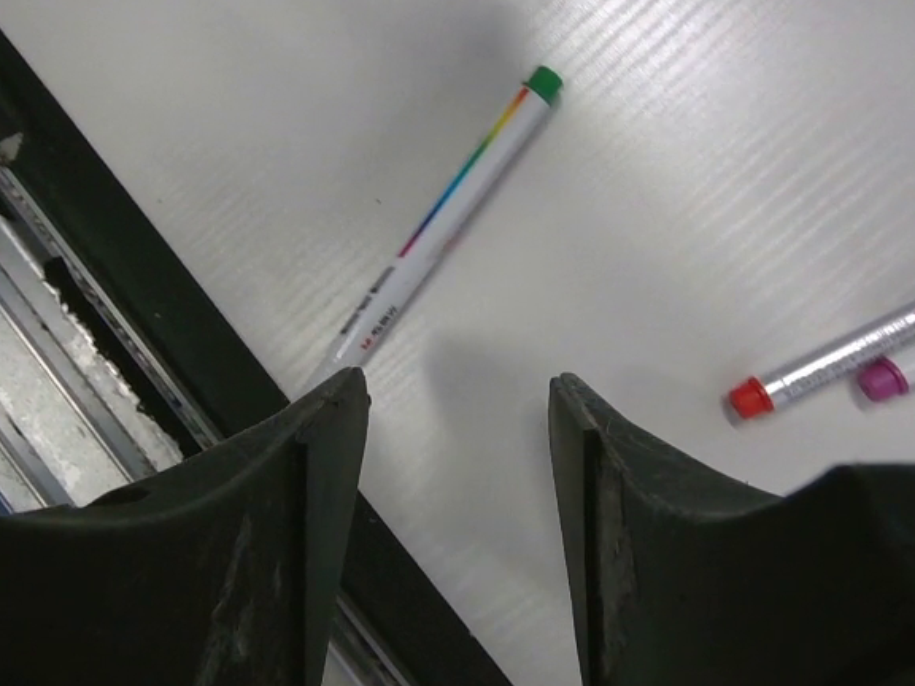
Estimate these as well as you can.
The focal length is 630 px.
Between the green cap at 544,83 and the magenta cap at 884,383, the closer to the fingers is the green cap.
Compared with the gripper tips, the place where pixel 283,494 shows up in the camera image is lower.
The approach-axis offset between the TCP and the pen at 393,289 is 0.03 m.
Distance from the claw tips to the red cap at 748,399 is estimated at 0.07 m.
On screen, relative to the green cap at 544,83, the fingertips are lower.
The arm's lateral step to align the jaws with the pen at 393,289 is 0.02 m to the left.
